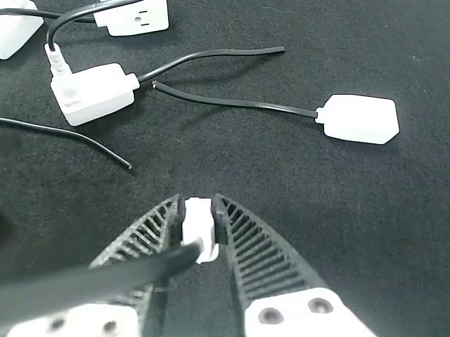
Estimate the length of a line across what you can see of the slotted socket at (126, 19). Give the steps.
True size ~ 5.6 cm
Edge pixels: (97, 25), (167, 12)
Size in the image = sqrt((167 - 97)**2 + (25 - 12)**2) = 71 px
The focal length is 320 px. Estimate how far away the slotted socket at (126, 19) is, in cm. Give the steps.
Depth = focal length * true size / size in the image = 320 * 5.6 / 71 = 25.2 cm
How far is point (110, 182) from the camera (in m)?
0.212
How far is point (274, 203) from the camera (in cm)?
21.5
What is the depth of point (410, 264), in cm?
20.4
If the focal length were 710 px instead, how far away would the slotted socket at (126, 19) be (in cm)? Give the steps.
Depth = focal length * true size / size in the image = 710 * 5.6 / 71 = 56.0 cm
